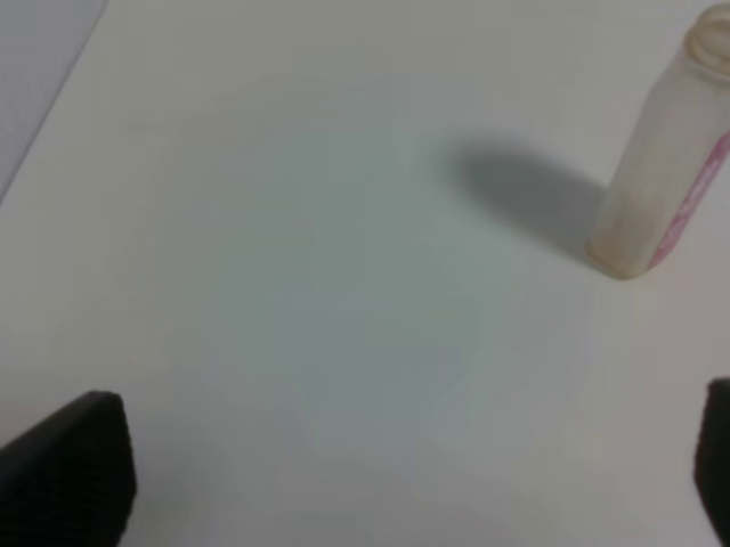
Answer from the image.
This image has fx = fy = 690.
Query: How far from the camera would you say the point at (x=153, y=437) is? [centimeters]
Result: 33.2 cm, roughly.
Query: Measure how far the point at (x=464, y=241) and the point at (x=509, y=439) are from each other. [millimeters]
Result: 127 mm
